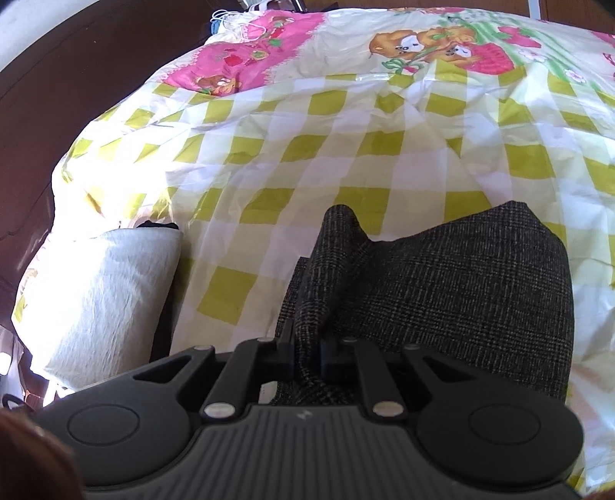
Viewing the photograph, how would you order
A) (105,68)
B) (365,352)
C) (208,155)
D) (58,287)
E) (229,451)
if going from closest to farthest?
(229,451), (365,352), (58,287), (208,155), (105,68)

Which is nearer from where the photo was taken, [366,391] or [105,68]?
[366,391]

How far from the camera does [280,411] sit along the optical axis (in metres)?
0.055

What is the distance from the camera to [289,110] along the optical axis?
43.0cm

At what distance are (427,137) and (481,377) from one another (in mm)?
295

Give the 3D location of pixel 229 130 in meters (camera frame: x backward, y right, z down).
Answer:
(-0.445, -0.126, -0.216)

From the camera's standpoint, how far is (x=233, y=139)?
43.9cm

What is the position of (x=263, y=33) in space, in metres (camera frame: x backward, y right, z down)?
(-0.827, -0.149, -0.833)

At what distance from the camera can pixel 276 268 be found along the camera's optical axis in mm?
280

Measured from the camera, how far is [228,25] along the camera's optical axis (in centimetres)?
84.4

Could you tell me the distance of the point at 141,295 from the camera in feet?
0.903

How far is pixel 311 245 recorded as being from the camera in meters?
0.276

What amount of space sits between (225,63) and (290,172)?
1.820 feet

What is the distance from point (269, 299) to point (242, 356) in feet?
0.602

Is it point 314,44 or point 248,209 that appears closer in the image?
point 248,209

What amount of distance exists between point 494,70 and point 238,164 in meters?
0.468

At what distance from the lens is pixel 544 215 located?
0.189 meters

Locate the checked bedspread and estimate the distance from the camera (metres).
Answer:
(346, 153), 0.334 metres
